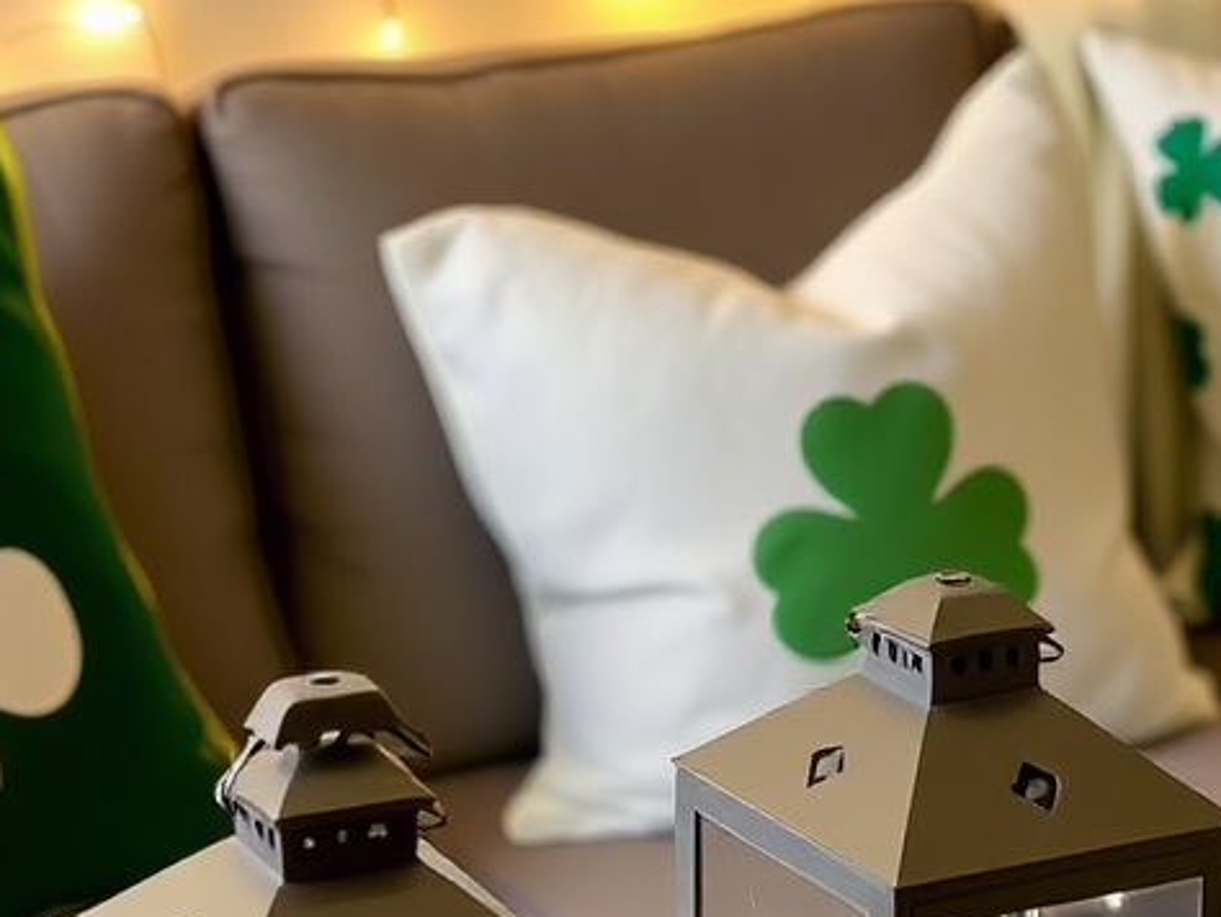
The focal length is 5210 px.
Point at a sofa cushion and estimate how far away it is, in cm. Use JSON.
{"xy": [542, 148], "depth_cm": 291.2}
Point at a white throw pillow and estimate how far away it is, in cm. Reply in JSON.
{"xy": [792, 454], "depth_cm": 274.7}
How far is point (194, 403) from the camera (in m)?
2.786
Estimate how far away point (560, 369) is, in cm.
274.0
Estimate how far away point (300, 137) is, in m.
2.847
